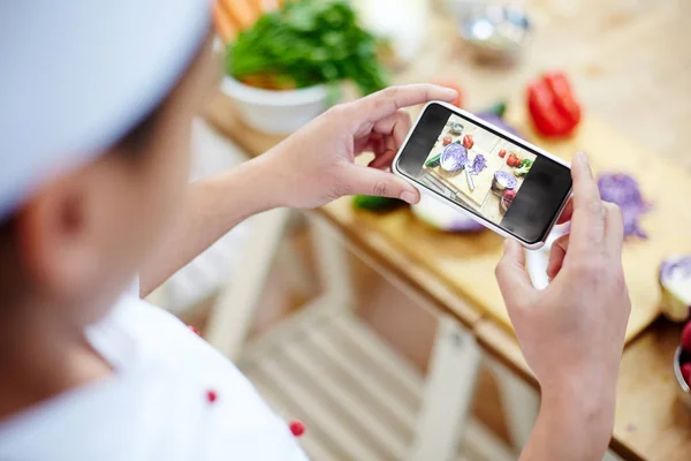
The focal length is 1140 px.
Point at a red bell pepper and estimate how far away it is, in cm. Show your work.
Pixel: (553, 105)
Opposite edges: (545, 75), (561, 135)
Span in the image = √((561 − 545)² + (135 − 75)²) = 62 px
True span ≈ 9.7 cm
Distance = focal length × true span ÷ span in the image = 1140 × 9.7 ÷ 62 = 178.4 cm
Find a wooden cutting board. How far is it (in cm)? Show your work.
Pixel: (485, 246)
Opposite edges: (347, 225), (689, 208)
Span in the image = √((689 − 347)² + (225 − 208)²) = 342 px
True span ≈ 50.4 cm
Distance = focal length × true span ÷ span in the image = 1140 × 50.4 ÷ 342 = 168.0 cm
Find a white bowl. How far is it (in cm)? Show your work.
Pixel: (275, 106)
Opposite edges: (221, 90), (325, 110)
Span in the image = √((325 − 221)² + (110 − 90)²) = 106 px
True span ≈ 16.9 cm
Distance = focal length × true span ÷ span in the image = 1140 × 16.9 ÷ 106 = 181.8 cm
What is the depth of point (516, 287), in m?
1.32
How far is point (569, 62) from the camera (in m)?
2.02
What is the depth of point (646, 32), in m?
2.10
